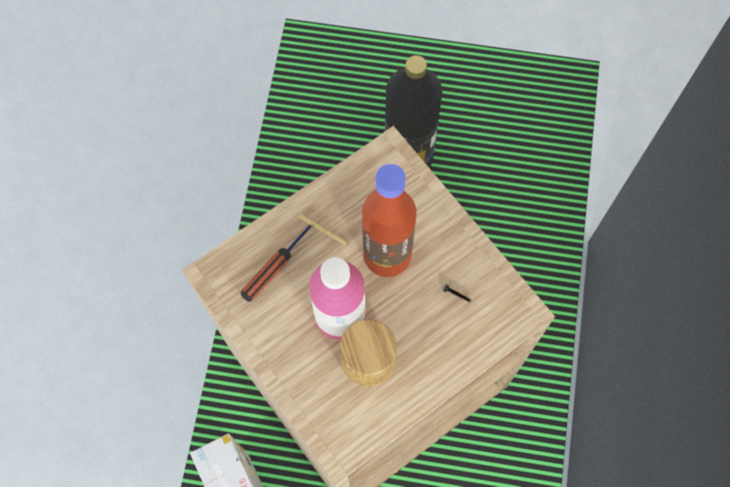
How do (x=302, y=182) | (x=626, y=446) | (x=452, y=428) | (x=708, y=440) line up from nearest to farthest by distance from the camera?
(x=708, y=440) < (x=452, y=428) < (x=302, y=182) < (x=626, y=446)

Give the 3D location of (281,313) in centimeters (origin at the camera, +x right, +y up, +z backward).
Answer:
(-10.0, -8.4, -113.0)

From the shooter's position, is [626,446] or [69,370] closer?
[626,446]

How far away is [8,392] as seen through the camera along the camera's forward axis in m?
2.466

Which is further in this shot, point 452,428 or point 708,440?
point 452,428

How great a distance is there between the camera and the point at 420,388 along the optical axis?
1.098 metres

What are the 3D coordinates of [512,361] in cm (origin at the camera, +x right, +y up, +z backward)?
(20.6, -16.5, -131.7)

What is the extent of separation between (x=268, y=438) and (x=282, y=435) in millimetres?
22

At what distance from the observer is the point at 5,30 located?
2844 mm

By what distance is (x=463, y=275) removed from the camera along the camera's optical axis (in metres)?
1.145

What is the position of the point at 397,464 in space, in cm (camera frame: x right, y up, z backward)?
(5.1, -34.6, -147.1)

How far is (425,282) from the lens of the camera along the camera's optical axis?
1142 mm

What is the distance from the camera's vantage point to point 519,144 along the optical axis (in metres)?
1.677

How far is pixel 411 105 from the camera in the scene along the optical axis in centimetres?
142.5

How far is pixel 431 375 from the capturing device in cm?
110.3

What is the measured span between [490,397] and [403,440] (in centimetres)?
27.1

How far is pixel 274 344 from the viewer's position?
1.117 meters

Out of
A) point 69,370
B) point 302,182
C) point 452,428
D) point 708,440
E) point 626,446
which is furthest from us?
point 69,370

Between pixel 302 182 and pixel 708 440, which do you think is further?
pixel 302 182

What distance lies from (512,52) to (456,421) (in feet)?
2.276

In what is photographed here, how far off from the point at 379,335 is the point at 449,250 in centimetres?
16.3

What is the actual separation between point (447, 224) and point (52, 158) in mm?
1839

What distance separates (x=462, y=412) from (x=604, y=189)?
1.330 meters
